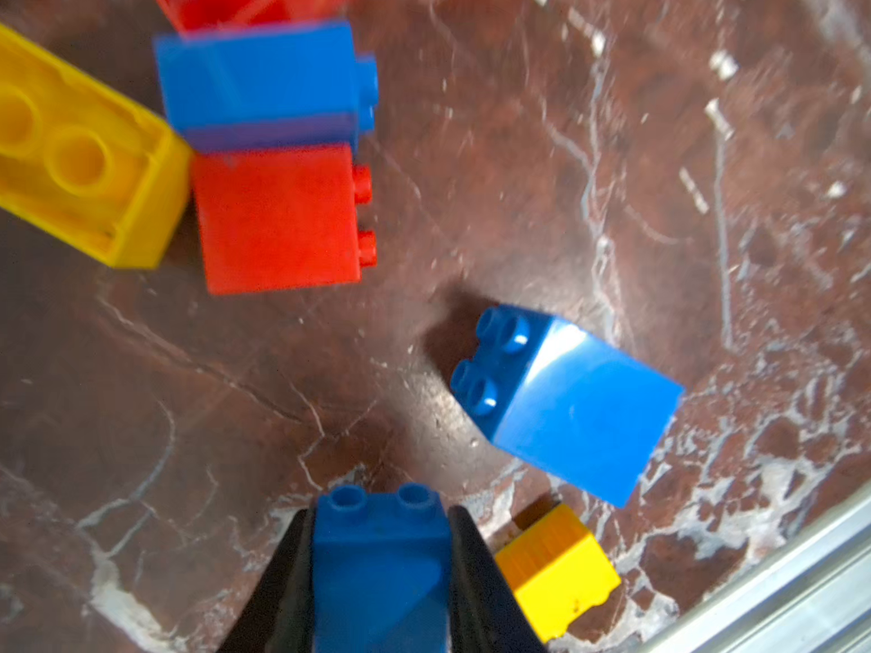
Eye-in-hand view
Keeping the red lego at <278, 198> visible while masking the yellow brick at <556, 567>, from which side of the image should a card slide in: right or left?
right
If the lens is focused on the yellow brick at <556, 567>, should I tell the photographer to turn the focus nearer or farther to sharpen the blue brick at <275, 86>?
nearer
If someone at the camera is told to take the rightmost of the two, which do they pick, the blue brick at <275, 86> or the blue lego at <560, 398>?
the blue lego
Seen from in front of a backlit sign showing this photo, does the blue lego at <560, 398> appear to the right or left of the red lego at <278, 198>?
right
